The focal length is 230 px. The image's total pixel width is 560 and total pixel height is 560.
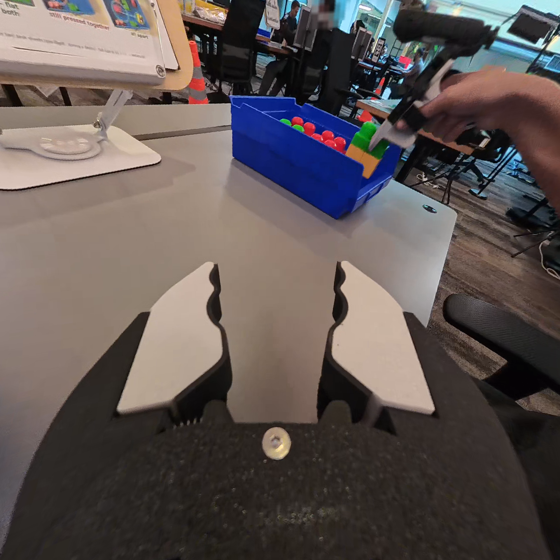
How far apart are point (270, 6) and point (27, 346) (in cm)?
459.9

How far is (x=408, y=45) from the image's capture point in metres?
4.662

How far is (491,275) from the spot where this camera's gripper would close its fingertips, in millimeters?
2391

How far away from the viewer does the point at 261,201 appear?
405mm

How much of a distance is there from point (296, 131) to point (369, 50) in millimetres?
5460

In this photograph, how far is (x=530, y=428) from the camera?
247 mm

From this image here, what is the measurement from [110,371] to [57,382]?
0.522 feet

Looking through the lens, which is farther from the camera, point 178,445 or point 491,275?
point 491,275

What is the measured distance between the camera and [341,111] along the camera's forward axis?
418.5 centimetres

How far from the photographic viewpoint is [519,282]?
1883 millimetres

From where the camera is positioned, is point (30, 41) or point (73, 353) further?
point (30, 41)

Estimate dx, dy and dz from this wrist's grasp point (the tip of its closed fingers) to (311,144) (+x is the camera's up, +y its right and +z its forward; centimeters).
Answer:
(20.4, 5.1, 22.7)

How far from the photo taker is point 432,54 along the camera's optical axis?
428.2 centimetres

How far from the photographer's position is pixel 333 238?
0.381 m

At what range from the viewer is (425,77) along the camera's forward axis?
33.1 centimetres

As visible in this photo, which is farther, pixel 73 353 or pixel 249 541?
pixel 73 353

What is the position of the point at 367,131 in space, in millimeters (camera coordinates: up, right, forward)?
(264, 156, 418)

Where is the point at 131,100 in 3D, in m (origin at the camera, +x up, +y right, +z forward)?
(1.952, -1.607, 2.551)

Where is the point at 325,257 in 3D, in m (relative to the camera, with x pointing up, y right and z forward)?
(0.033, 0.066, 0.343)

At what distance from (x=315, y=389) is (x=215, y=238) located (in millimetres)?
220

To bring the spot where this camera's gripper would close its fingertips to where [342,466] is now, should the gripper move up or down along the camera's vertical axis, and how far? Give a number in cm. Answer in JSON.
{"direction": "down", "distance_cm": 4.6}

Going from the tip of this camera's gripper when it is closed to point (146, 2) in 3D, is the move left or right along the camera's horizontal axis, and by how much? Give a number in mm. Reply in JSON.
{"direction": "left", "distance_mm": 168}

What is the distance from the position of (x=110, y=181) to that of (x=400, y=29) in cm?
46.5

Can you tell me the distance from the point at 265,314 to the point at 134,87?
0.341 m

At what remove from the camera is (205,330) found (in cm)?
8.1

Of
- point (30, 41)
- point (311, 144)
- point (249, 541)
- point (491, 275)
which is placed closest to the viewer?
point (249, 541)

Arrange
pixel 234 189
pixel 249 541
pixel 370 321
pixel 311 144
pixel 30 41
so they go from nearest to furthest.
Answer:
pixel 249 541 → pixel 370 321 → pixel 30 41 → pixel 311 144 → pixel 234 189
